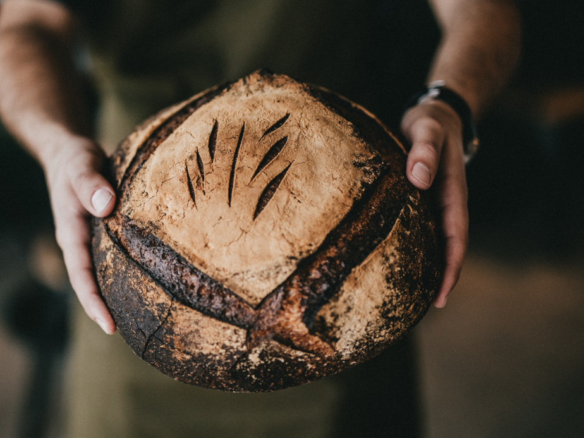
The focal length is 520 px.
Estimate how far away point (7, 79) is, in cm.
57.9
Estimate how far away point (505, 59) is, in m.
0.585
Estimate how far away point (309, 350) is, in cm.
36.2
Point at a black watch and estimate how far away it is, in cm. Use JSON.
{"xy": [458, 109], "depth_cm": 47.9}
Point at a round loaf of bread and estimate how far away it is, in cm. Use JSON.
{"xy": [265, 237], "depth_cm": 35.4}
